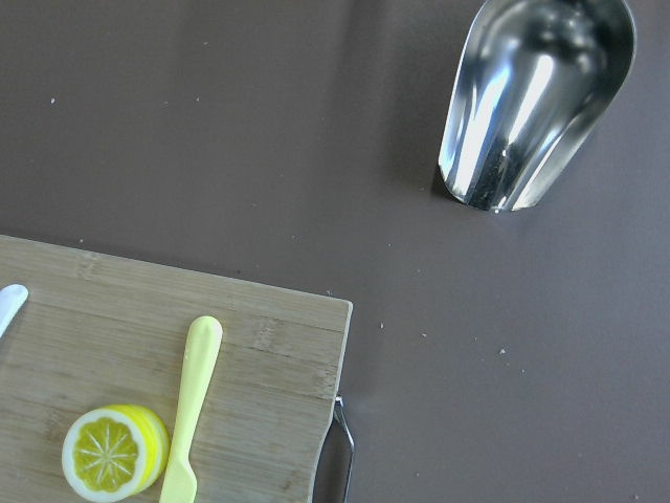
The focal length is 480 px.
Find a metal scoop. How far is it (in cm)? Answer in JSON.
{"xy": [545, 63], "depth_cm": 31.1}
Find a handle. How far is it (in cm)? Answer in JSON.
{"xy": [205, 332], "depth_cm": 31.8}
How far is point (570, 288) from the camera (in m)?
0.322
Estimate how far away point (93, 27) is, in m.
0.368
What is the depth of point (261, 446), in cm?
31.8
